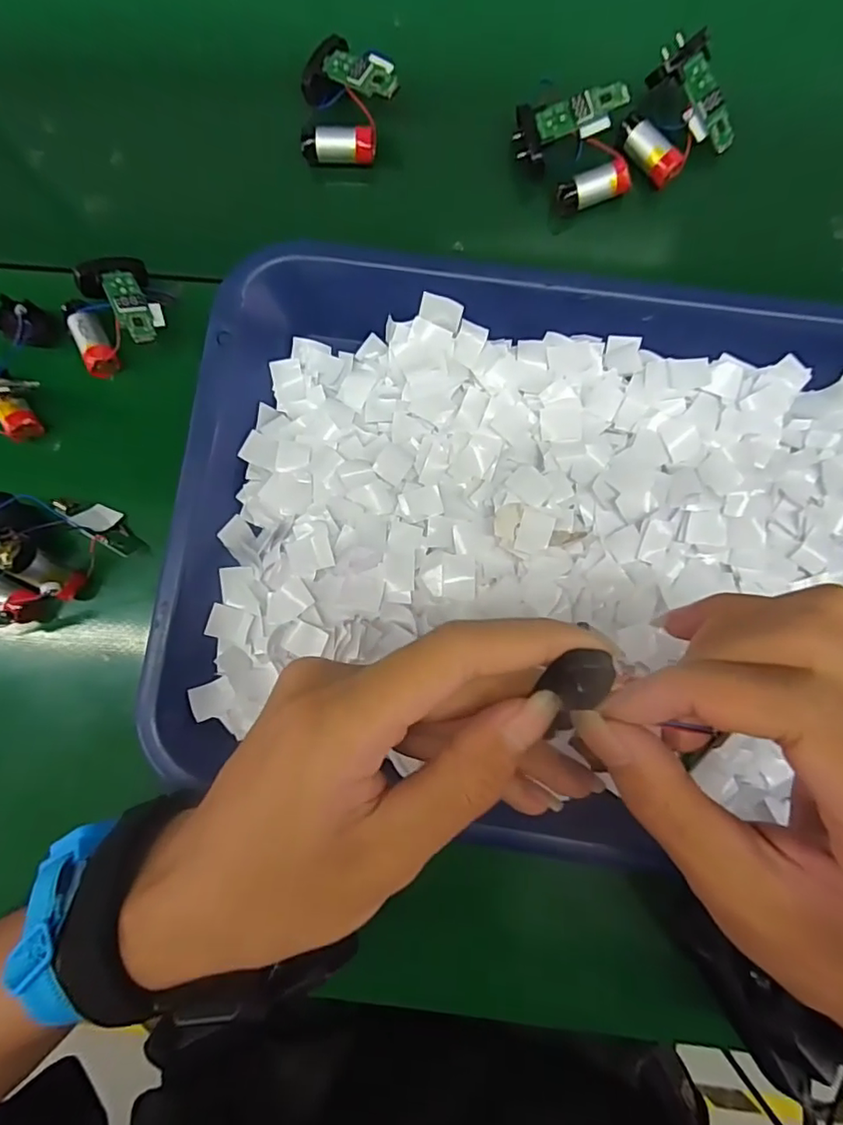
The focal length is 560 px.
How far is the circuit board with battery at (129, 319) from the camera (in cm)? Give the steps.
Edge pixels: (76, 265), (121, 368)
Actual size ≈ 5.5 cm
Size in the image = sqrt((121 - 76)^2 + (368 - 265)^2) = 112 px
Depth = focal length * actual size / size in the image = 560 * 5.5 / 112 = 27.5 cm
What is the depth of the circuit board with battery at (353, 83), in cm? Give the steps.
Edge pixels: (339, 35), (339, 166)
Actual size ≈ 6.7 cm
Size in the image = 166 - 35 = 131 px
Depth = focal length * actual size / size in the image = 560 * 6.7 / 131 = 28.6 cm
